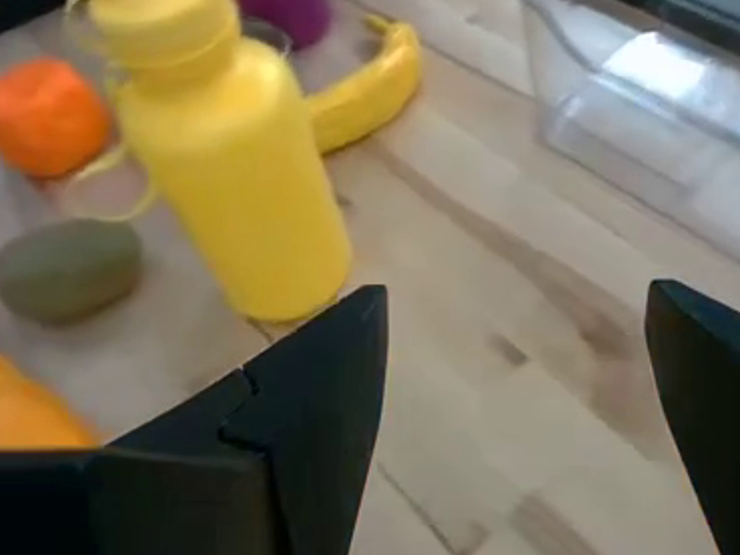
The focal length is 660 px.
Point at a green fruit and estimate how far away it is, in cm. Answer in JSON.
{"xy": [65, 269], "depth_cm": 33.0}
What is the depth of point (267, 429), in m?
0.061
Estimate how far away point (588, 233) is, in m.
0.368
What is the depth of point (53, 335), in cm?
34.8
